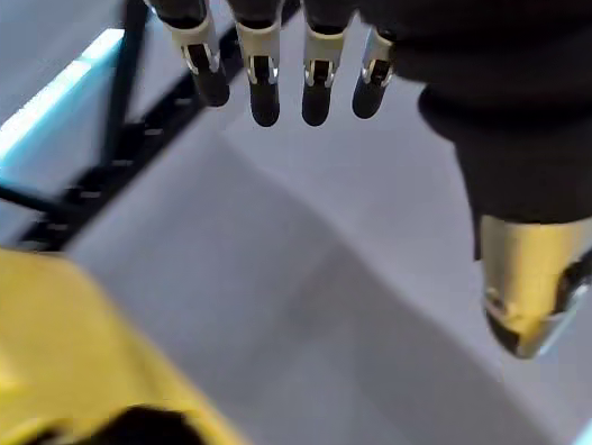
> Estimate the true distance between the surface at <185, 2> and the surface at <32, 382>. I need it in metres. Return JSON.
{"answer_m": 0.168}
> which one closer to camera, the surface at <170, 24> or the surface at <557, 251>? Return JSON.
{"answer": "surface at <557, 251>"}
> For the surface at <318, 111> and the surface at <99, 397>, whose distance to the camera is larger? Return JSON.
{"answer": "surface at <318, 111>"}
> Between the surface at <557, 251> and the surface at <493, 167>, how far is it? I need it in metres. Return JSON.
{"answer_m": 0.022}
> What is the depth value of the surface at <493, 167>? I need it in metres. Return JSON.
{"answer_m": 0.062}
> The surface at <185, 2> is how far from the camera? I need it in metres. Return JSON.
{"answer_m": 0.102}
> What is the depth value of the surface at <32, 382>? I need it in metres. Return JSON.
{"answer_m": 0.153}
